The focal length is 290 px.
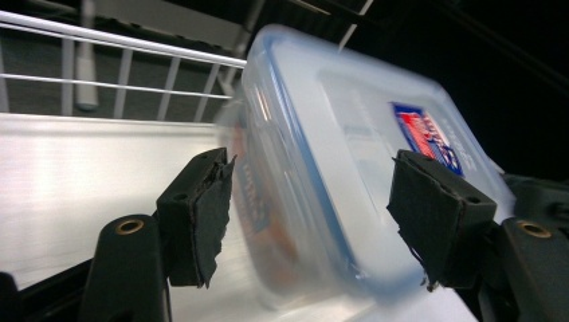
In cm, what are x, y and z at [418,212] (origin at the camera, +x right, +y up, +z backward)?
(4.1, -1.6, -8.8)

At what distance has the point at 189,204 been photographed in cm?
7.1

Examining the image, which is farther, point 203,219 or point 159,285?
point 203,219

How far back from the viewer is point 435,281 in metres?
0.08

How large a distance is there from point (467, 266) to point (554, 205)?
0.16 metres

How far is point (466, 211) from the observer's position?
7.0cm

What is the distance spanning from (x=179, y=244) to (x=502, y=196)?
24.3 centimetres

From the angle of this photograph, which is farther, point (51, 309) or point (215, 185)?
point (215, 185)

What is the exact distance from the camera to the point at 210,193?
0.08 meters

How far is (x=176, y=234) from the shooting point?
0.239 feet

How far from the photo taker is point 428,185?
0.08 meters

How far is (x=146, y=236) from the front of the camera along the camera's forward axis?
0.208ft

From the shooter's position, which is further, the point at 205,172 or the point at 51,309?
the point at 205,172

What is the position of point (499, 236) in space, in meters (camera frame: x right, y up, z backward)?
(0.049, -0.017, -0.066)

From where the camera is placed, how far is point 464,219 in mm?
71

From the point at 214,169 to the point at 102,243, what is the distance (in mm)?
36
